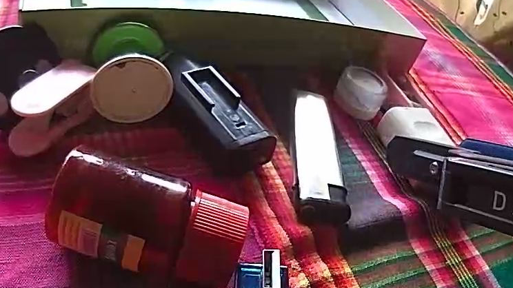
Query: Would the red-capped bottle at pixel column 140, row 220 go between two walls 4 centimeters apart?
a: Yes
b: No
Result: a
Query: Measure longest side of the red-capped bottle at pixel column 140, row 220.
a: 8.0 centimeters
b: 5.6 centimeters
Result: b
Query: How far does the red-capped bottle at pixel column 140, row 220 lie from the point of view of this shot?
a: 11.4 centimeters
b: 23.7 centimeters
c: 49.6 centimeters
Result: a
